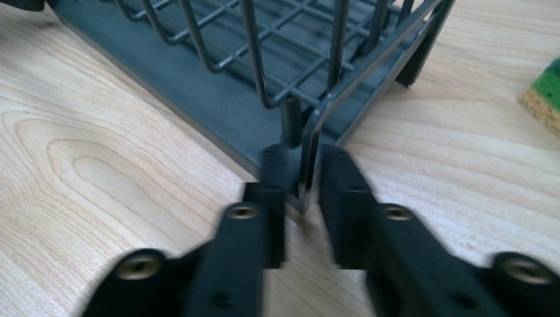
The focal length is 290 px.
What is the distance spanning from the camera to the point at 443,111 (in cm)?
14.3

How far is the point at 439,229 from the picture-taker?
0.373 feet

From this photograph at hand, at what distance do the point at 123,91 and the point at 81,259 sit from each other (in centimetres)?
9.5

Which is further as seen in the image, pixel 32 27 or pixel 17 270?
pixel 32 27

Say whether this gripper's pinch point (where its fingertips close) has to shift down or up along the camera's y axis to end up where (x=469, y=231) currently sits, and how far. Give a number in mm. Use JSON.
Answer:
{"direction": "down", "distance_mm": 22}

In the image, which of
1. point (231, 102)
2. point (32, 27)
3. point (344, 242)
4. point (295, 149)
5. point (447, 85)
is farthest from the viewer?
point (32, 27)

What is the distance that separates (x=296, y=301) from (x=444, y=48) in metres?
0.161

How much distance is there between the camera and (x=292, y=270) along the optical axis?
4.34 inches

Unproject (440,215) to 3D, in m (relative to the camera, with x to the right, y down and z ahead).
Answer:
(0.066, 0.024, 0.116)

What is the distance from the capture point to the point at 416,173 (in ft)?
0.416

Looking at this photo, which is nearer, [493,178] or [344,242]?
[344,242]

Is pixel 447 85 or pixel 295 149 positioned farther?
pixel 447 85

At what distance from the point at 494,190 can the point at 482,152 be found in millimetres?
19

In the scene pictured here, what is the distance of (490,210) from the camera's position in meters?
0.116

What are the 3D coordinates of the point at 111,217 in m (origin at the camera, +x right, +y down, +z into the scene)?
(-0.075, 0.026, 0.127)

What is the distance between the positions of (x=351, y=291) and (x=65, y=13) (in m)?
0.237

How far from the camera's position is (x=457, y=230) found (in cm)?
11.3

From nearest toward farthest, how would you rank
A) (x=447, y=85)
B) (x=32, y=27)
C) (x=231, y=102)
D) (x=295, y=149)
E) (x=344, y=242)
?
(x=344, y=242)
(x=295, y=149)
(x=231, y=102)
(x=447, y=85)
(x=32, y=27)

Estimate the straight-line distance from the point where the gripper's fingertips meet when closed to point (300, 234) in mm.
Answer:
24

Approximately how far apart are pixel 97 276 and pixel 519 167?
0.185m

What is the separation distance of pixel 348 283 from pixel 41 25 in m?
0.269

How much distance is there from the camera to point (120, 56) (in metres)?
0.159

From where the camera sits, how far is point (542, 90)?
131 mm

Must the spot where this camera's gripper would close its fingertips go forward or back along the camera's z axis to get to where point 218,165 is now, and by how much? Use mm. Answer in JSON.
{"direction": "forward", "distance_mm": 24}

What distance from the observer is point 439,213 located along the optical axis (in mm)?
117

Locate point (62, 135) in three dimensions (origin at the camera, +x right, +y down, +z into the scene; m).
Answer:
(-0.117, -0.012, 0.153)

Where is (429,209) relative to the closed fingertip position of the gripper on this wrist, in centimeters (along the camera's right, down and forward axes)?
(5.3, 1.5, 0.6)
